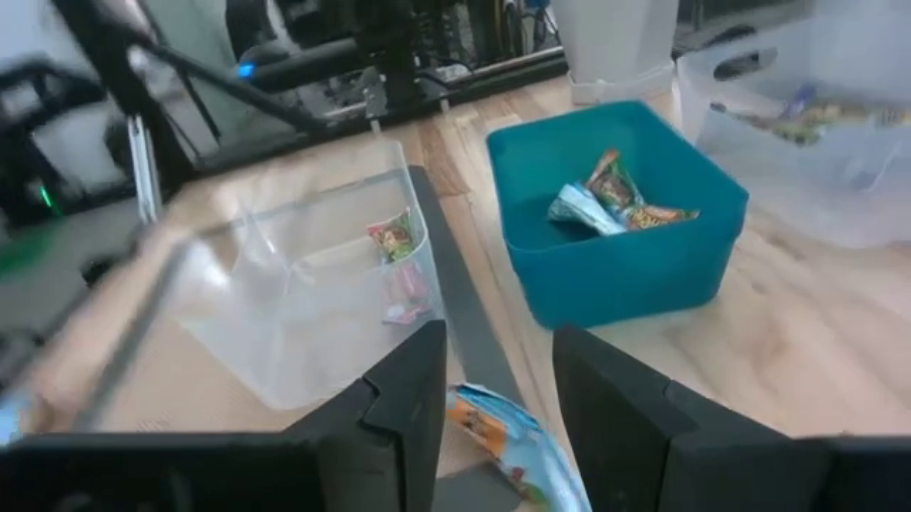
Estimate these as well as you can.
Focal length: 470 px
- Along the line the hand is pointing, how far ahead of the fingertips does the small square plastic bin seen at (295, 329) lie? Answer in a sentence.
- Along the tool axis, the small square plastic bin seen at (295, 329) sits beyond the tool tip by 11.7 cm.
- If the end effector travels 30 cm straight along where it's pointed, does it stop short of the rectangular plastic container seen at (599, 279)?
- no
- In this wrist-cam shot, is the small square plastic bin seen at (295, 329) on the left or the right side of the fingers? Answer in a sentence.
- To grasp the small square plastic bin seen at (295, 329), the jaws have to slide left.
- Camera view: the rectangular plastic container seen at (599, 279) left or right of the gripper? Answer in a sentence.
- In this image, the rectangular plastic container seen at (599, 279) sits on the gripper's right.
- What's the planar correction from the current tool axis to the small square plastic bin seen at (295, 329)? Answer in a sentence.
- To line the gripper up with the small square plastic bin seen at (295, 329) in its own frame, it should move 9.6 cm left and 6.4 cm down.
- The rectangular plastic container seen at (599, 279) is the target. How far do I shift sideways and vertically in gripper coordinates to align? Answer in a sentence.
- The alignment correction needed for the rectangular plastic container seen at (599, 279) in the end effector's frame is 6.6 cm right and 4.3 cm down.
